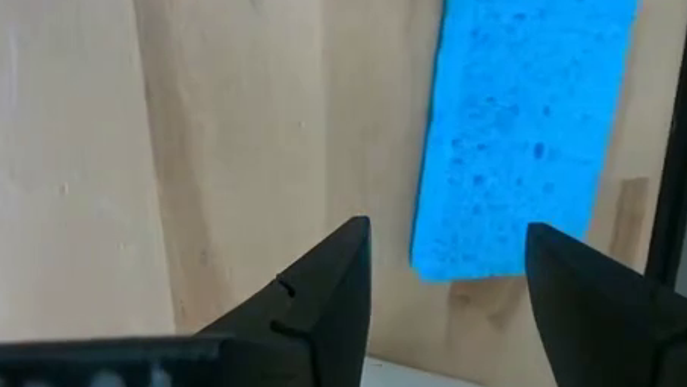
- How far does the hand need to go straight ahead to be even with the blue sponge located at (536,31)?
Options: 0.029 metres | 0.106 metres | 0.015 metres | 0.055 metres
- 0.055 metres
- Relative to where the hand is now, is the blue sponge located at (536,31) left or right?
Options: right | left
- right
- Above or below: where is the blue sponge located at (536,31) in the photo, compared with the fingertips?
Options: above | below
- above
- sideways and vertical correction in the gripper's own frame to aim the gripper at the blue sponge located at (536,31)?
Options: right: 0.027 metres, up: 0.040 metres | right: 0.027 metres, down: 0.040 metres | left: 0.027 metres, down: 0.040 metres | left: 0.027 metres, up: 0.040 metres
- right: 0.027 metres, up: 0.040 metres
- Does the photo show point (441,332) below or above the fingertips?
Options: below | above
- below
